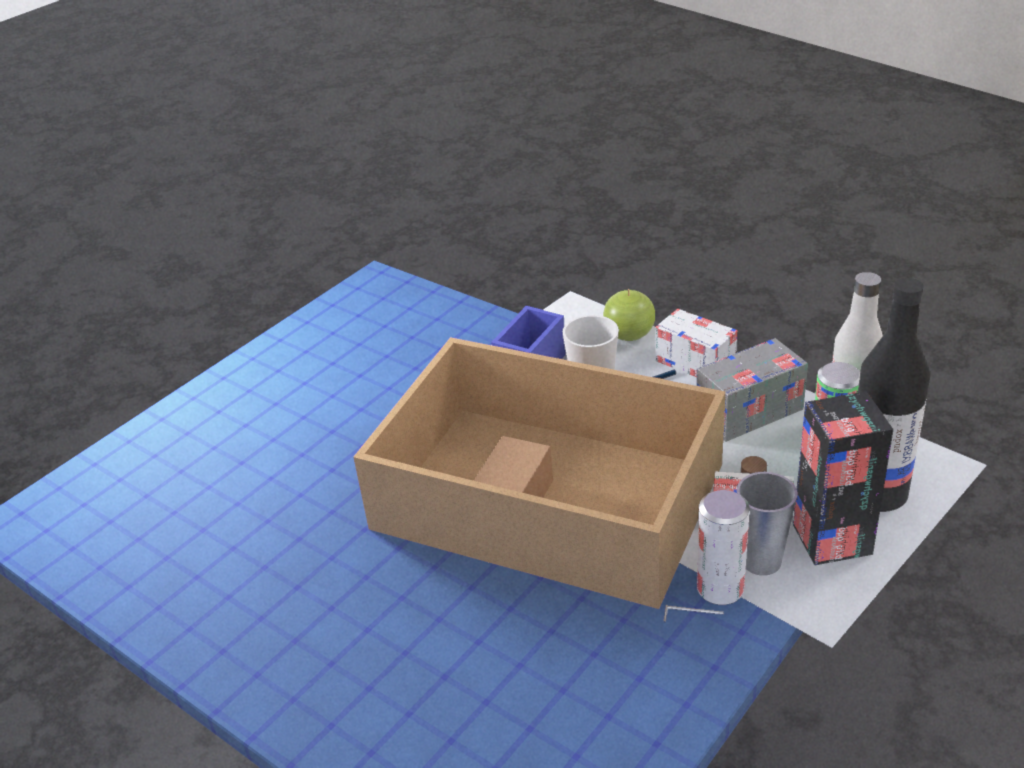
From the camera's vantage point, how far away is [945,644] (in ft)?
6.566

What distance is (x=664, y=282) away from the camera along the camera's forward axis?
300.8cm

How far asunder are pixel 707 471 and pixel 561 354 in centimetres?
36.4

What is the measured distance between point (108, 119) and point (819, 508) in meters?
3.616

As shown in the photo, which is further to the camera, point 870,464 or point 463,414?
point 463,414

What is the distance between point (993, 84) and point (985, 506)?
6.707ft

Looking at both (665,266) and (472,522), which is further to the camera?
(665,266)

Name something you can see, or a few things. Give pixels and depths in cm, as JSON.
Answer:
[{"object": "box", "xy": [692, 342], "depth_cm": 158.7}]

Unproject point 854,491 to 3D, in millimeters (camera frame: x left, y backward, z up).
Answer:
(-379, -1254, -119)

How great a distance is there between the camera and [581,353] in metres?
1.512

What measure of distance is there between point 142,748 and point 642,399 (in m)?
1.131

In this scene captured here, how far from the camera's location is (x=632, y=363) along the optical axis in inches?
65.22

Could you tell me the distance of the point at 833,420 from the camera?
4.021ft

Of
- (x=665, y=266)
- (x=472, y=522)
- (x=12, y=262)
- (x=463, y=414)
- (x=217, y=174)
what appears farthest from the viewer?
(x=217, y=174)

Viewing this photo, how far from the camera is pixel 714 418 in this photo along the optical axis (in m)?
1.364

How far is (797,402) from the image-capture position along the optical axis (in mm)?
1528

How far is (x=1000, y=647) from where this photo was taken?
6.519ft

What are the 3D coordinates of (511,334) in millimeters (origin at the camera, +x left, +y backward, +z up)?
(1, -1641, 72)
